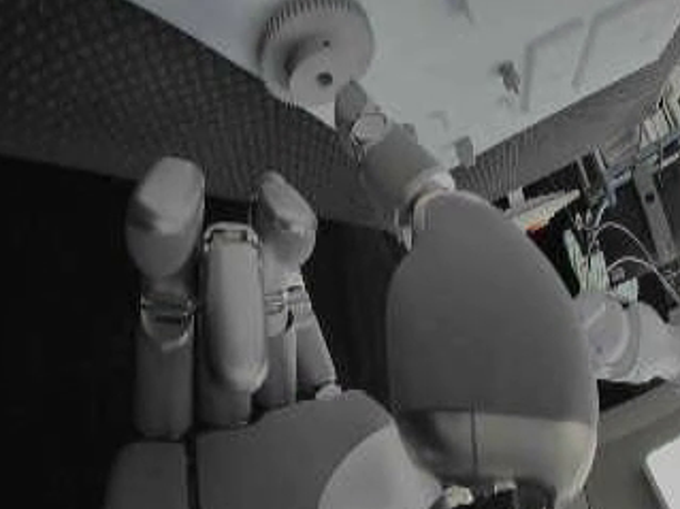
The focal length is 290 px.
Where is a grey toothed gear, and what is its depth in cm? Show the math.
Location: (316, 43)
Edges: (266, 87), (361, 7)
Size in pixels = √((361 - 266)² + (87 - 7)²) = 124 px
True size ≈ 5.7 cm
Distance from the camera = focal length × true size / size in pixels = 290 × 5.7 / 124 = 13.3 cm
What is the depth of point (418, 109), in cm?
22.4
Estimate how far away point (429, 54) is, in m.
0.169
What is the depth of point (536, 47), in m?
0.171
